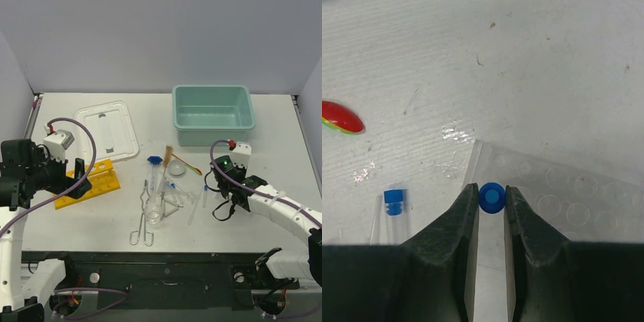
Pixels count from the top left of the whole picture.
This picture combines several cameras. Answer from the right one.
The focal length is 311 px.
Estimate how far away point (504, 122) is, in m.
0.226
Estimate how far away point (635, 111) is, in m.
0.231
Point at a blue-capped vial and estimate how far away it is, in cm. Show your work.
Pixel: (491, 198)
Edge pixels: (492, 182), (492, 214)
Size in pixels = 214 - 182 = 32 px
Actual size ≈ 1.4 cm
Distance = focal length · actual size / size in pixels = 311 · 1.4 / 32 = 13.6 cm
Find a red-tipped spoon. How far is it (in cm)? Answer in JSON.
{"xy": [334, 115], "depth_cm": 21.1}
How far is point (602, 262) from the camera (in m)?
0.033
